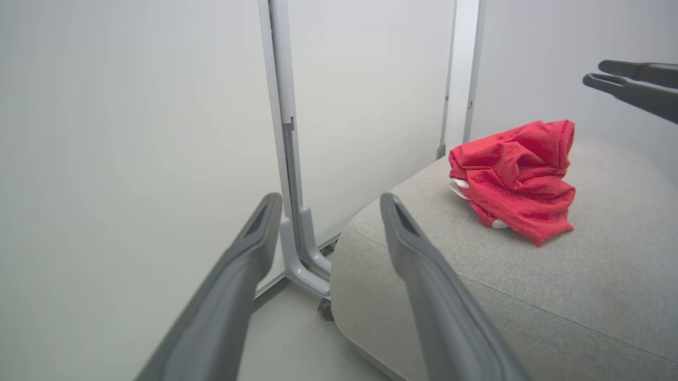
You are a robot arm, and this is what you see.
### What's the depth to the surface at <381, 250>?
42 cm, roughly.

### If I'm looking through this camera, how far away is the grey leg at pixel <290, 252>?
74 cm.

### The surface at <372, 99> closer than the surface at <335, 311>?
no

### When you look at this picture and think about how far things are from the camera, which would you say is nearer, the surface at <525, 270> or the surface at <292, 69>?
Closer: the surface at <525, 270>

### Which of the surface at <235, 326> and the surface at <538, 76> is at the front, depth-wise?
That would be the surface at <235, 326>.

### Next, the distance between the surface at <335, 311> and the grey leg at pixel <290, 252>.
That's roughly 27 cm.

